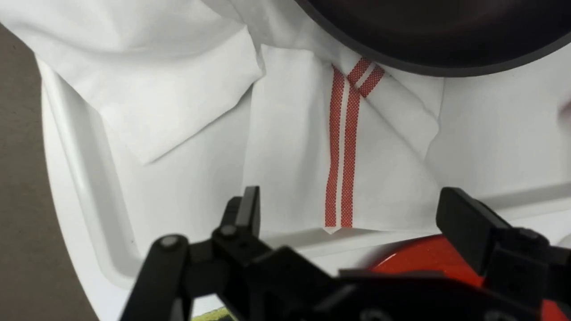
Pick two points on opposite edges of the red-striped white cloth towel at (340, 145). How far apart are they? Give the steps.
Actual span ~ 14.9 cm
Endpoints: (249, 136), (424, 154)
Span in the image = sqrt((424 - 249)**2 + (154 - 136)**2) = 176 px
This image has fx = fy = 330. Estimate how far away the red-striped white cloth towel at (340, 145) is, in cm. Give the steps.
Distance = focal length * actual span / span in the image = 330 * 14.9 / 176 = 27.9 cm
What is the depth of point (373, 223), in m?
0.269
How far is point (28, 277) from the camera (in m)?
1.102
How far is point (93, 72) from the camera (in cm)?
25.5
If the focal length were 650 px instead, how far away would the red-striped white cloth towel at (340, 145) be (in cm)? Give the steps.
Distance = focal length * actual span / span in the image = 650 * 14.9 / 176 = 55.0 cm
